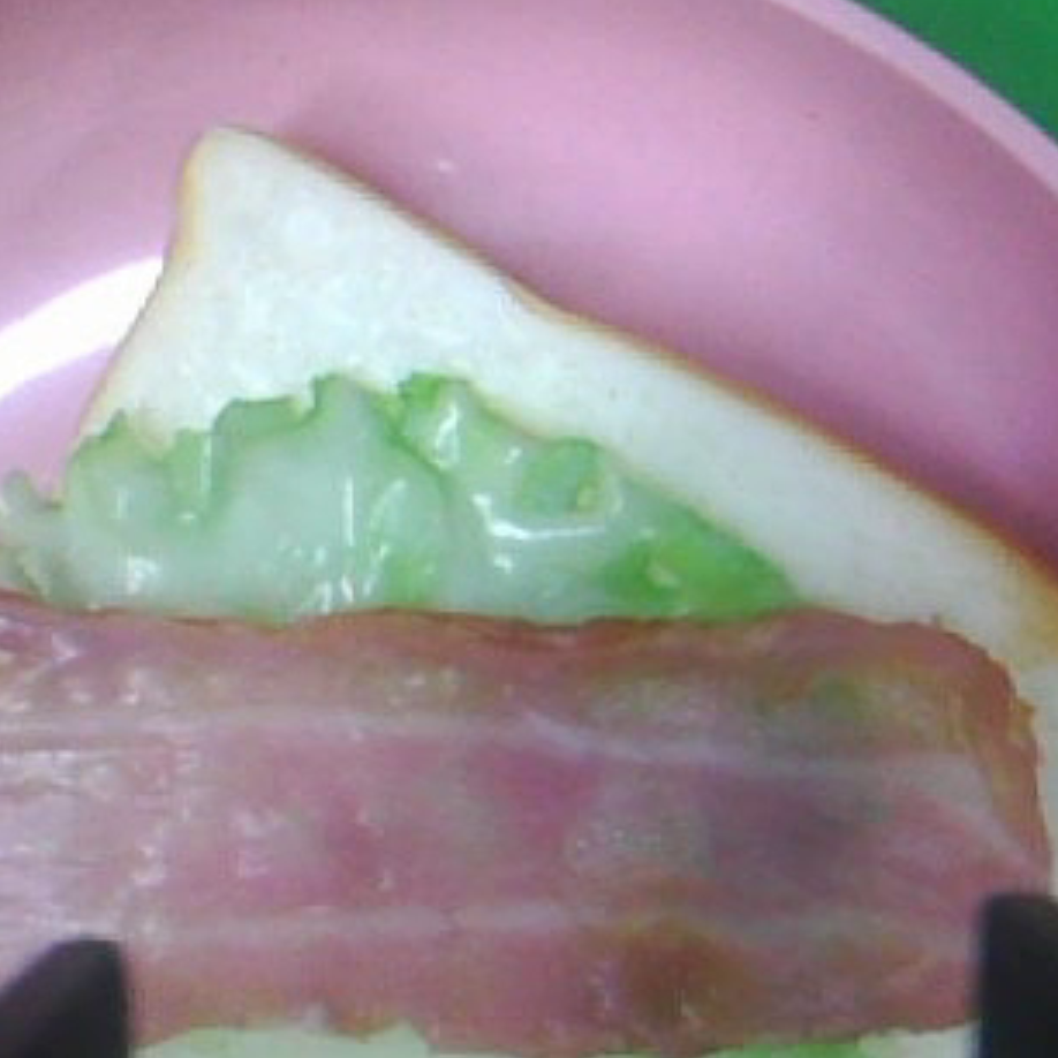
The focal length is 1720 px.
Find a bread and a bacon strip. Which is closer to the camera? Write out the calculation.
Bread: pixel (295, 278), depth ≈ 17.7 cm
Bacon strip: pixel (516, 838), depth ≈ 15.4 cm
Depths: 15.4 < 17.7
Closer to the camera: bacon strip
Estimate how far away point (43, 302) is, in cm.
19.4
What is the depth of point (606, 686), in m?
0.156
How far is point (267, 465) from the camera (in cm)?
17.5
